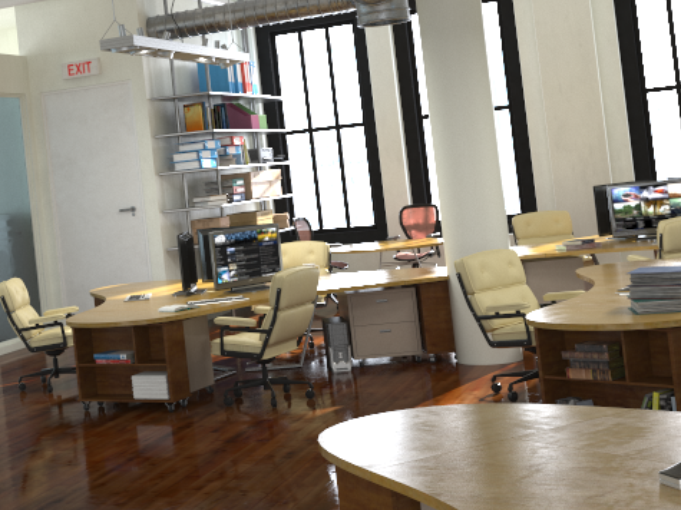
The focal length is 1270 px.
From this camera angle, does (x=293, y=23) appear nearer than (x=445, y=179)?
No

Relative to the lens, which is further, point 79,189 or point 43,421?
point 79,189

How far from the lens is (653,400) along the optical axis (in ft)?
25.5

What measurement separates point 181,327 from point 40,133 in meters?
6.10

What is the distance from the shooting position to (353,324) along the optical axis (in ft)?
37.6

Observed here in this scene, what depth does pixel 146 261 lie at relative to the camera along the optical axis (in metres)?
15.1

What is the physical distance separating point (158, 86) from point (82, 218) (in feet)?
6.06

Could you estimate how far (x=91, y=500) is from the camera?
722 centimetres

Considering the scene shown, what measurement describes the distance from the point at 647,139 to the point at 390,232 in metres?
3.35

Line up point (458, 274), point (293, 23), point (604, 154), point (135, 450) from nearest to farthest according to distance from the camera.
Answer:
point (135, 450) < point (458, 274) < point (604, 154) < point (293, 23)

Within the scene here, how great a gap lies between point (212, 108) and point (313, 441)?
7938mm

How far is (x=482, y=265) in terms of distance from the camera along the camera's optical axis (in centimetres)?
977

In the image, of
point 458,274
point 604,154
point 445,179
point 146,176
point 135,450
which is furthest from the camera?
point 604,154

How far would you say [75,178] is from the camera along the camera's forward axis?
49.9 feet

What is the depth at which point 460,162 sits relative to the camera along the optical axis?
11.1 meters

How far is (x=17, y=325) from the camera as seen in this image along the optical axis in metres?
11.1

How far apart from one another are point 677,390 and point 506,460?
3.43m

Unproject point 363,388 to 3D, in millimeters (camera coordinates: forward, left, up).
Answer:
(10400, -149, -1037)

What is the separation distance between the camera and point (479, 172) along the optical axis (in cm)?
1111

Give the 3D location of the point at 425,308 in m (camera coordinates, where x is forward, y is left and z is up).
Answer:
(11.42, -0.67, -0.45)

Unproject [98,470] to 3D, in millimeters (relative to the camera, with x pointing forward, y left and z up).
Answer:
(7976, 1489, -1362)

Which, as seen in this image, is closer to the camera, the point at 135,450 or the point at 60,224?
the point at 135,450

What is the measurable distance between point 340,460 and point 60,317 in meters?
6.93
